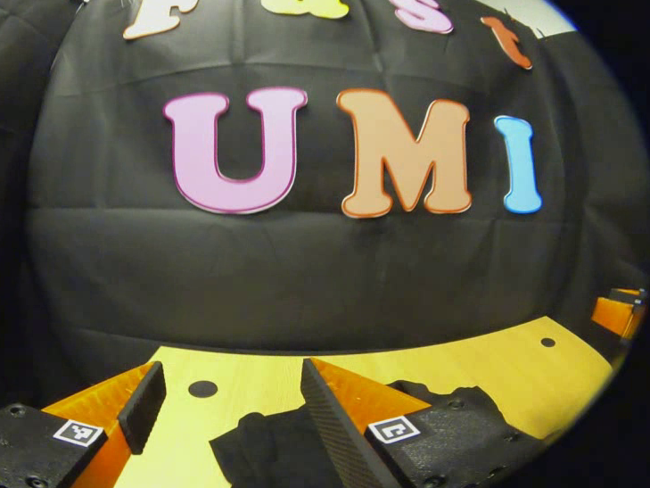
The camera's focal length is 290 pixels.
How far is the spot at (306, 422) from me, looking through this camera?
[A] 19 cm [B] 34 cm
[B]
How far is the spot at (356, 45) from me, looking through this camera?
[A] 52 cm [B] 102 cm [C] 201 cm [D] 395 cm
[A]
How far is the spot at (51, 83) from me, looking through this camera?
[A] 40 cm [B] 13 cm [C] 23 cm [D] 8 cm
[A]
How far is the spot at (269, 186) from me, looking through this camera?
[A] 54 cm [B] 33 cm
[A]
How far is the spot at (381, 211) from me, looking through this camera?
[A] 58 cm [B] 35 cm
[A]
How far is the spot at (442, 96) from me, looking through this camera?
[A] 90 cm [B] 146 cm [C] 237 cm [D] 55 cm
[D]
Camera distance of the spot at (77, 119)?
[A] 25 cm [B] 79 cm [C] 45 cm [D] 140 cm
[C]
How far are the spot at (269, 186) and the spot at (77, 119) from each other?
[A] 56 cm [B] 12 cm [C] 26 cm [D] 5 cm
[A]
